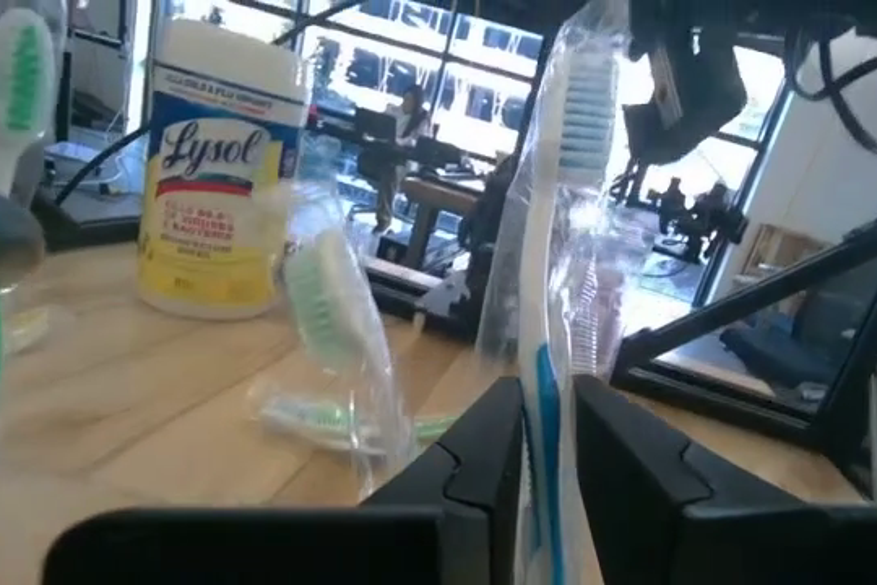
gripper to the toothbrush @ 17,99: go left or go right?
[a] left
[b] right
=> [a]
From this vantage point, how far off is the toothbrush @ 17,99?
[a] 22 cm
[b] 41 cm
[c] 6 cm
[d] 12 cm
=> [d]
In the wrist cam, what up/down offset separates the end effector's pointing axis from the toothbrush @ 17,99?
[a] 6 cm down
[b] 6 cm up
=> [b]
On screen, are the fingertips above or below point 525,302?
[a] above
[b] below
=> [b]
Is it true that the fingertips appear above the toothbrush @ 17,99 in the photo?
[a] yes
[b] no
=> [b]
